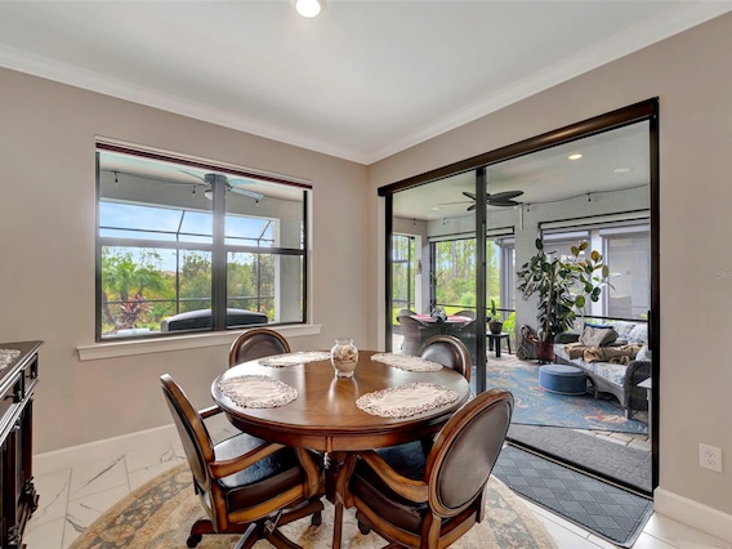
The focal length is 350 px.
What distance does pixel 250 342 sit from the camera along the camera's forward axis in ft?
8.30

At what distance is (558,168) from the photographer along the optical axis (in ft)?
9.11

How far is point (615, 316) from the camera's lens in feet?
7.93

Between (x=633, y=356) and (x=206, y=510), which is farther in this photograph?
(x=633, y=356)

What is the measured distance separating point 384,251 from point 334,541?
9.45 feet

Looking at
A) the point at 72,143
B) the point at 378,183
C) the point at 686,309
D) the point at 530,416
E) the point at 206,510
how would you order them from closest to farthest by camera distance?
the point at 206,510
the point at 686,309
the point at 72,143
the point at 530,416
the point at 378,183

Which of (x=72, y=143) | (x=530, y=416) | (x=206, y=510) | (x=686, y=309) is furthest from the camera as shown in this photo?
(x=530, y=416)

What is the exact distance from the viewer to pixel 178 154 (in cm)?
276

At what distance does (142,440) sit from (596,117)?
385 cm

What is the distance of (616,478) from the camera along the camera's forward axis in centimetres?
229

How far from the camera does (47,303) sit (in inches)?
87.9

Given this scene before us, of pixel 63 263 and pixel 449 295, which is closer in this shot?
pixel 63 263

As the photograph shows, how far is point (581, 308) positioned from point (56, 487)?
3.65 meters

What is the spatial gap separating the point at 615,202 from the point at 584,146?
445 millimetres

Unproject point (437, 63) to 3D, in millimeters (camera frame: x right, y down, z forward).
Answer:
(465, -1390, 2352)

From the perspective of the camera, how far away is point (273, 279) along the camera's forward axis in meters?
3.52

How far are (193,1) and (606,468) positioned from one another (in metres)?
3.68

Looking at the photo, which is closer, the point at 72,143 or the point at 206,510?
the point at 206,510

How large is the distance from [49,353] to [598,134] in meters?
3.88

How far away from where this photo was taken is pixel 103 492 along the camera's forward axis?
204 cm

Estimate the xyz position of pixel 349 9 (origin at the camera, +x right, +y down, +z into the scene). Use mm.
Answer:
(-90, -1391, 1852)

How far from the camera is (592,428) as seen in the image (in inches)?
111

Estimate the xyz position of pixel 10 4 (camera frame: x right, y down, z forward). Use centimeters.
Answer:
(-185, -141, 175)
